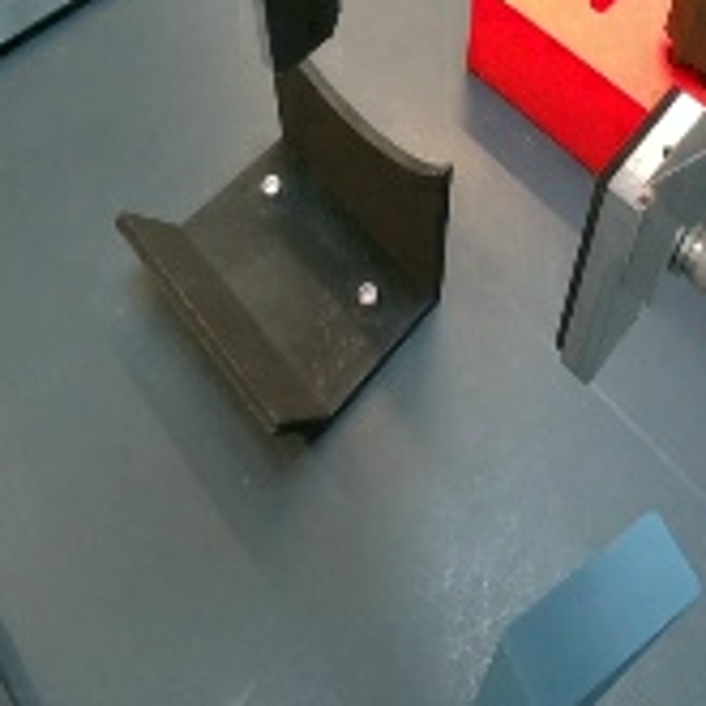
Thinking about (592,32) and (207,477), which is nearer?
(207,477)

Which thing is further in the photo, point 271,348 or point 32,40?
point 32,40

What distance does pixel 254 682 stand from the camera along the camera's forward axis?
0.907ft

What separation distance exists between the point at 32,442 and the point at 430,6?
0.307 metres

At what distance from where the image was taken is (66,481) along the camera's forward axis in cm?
31.5

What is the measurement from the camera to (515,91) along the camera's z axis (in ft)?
1.271

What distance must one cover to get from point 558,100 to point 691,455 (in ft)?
0.531

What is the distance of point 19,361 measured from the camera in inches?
13.39

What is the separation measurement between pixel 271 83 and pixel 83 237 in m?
0.130

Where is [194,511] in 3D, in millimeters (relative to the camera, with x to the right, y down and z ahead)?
(-70, 52, 306)

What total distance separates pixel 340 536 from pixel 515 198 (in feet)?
0.565

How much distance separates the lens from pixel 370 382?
1.070 ft

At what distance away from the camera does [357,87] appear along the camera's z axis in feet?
1.334

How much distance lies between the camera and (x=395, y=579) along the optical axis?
28.9 cm

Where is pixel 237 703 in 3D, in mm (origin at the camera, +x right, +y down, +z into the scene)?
(-45, 104, 274)

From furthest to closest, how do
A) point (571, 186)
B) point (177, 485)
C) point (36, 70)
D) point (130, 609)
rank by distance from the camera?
point (36, 70) → point (571, 186) → point (177, 485) → point (130, 609)

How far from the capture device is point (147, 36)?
1.417 ft

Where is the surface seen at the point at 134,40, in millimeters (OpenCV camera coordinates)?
(-141, -152, 431)

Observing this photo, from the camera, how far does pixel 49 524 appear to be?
0.307 m

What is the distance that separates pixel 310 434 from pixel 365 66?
19.2cm

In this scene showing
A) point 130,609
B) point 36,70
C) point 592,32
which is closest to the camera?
point 130,609

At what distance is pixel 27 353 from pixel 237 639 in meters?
0.156

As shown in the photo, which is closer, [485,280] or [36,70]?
[485,280]
